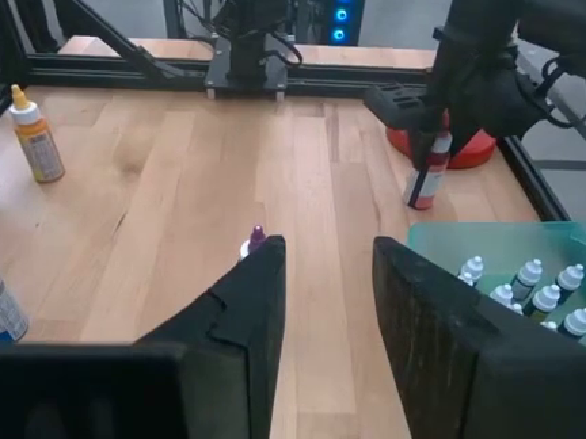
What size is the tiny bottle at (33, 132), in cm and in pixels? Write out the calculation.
True size ≈ 11.8 cm
Edges: (14, 86), (53, 181)
Size in the image = √((53 - 14)² + (181 - 86)²) = 103 px
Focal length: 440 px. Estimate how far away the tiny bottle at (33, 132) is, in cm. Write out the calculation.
Depth = focal length × true size / size in the image = 440 × 11.8 / 103 = 50.4 cm
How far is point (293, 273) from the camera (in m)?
0.44
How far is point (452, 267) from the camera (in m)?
0.44
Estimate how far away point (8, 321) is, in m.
0.36
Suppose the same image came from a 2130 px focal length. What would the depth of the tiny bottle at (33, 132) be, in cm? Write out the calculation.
Depth = focal length × true size / size in the image = 2130 × 11.8 / 103 = 244.0 cm
